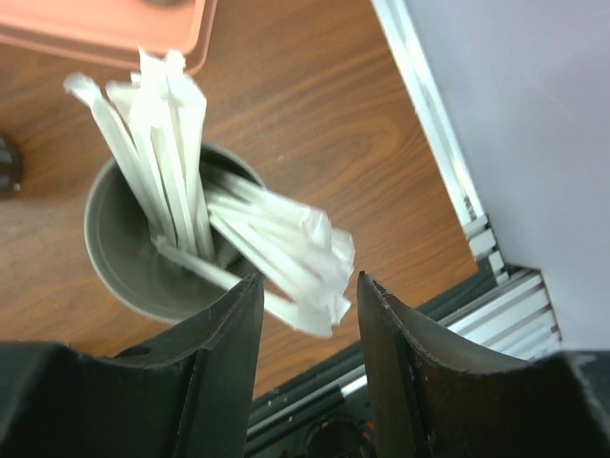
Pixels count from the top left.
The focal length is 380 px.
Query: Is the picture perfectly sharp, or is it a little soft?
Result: It is a little soft, with fine details slightly blurred.
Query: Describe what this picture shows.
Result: A dark two-fingered gripper is over a wooden surface, where a grey-green round container holds bundles of long white items in thin wrapping, with part of a pinkish-orange tray nearby.
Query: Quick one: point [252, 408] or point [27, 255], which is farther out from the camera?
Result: Point [252, 408].
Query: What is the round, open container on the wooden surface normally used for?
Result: It is normally used for holding things such as food or small items.
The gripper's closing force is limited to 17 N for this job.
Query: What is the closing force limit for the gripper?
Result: 17 N
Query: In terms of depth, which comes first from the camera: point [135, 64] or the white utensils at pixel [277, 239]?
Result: The white utensils at pixel [277, 239].
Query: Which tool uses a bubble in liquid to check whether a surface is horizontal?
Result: A spirit level
